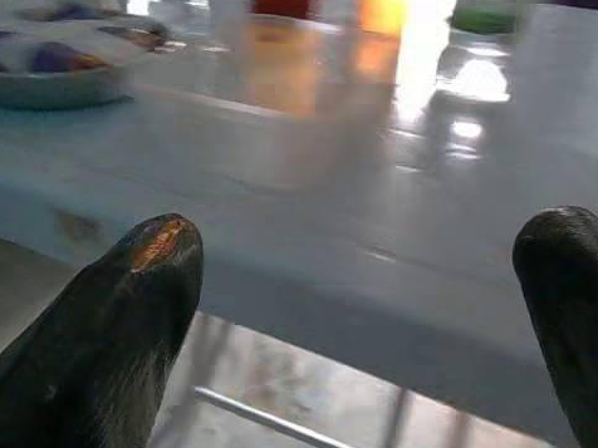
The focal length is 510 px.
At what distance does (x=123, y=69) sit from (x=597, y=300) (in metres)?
0.312

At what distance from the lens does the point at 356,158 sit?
290 mm

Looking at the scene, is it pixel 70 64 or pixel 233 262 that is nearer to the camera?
pixel 233 262

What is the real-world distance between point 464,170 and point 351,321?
5.18 inches

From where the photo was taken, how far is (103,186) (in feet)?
0.843

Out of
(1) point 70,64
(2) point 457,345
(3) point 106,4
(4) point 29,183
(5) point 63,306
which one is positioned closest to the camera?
(5) point 63,306

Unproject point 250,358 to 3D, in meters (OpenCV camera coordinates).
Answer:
(-0.101, 0.284, 1.075)

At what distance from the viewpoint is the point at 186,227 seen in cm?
9.7

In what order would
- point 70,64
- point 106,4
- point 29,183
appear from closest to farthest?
1. point 29,183
2. point 70,64
3. point 106,4

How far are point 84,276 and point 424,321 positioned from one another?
147mm

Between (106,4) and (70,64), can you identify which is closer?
(70,64)

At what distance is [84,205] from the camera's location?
243mm

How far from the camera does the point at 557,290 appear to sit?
0.084 m

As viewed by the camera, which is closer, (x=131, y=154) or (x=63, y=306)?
(x=63, y=306)

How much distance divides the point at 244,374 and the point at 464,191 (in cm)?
86.3

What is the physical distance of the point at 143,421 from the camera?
0.075 meters

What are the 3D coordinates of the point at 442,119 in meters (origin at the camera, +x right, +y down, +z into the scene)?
(0.098, -0.071, 0.343)

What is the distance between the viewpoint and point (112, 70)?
1.036 feet

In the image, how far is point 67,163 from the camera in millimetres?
274

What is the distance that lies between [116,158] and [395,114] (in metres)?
0.181

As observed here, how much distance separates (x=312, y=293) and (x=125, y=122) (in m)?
0.183

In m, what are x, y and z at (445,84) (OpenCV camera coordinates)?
(0.116, -0.110, 0.396)

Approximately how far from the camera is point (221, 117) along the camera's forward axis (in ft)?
1.074
